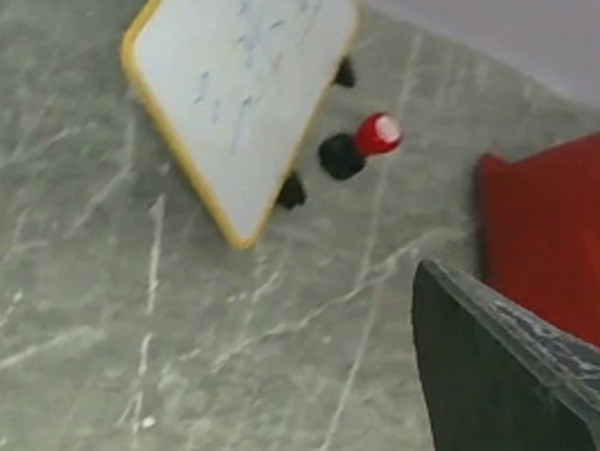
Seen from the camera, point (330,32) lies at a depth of 0.801 m.
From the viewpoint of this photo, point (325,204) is 0.792 m away.
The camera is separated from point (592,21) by 0.931 m.
